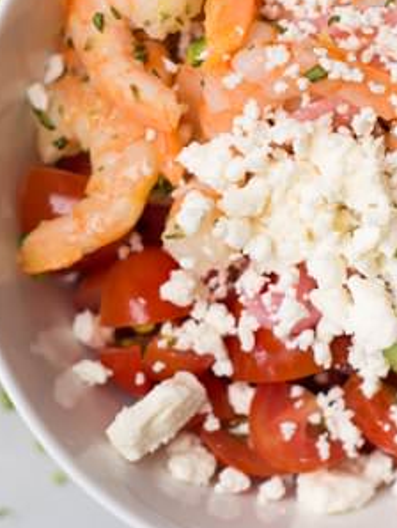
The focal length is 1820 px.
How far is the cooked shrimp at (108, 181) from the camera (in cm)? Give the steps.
Endpoints: (76, 77), (34, 274)
True size ≈ 3.7 cm
Apparent size = √((76 - 34)² + (274 - 77)²) = 201 px
Distance from the camera = focal length × true size / apparent size = 1820 × 3.7 / 201 = 33.5 cm
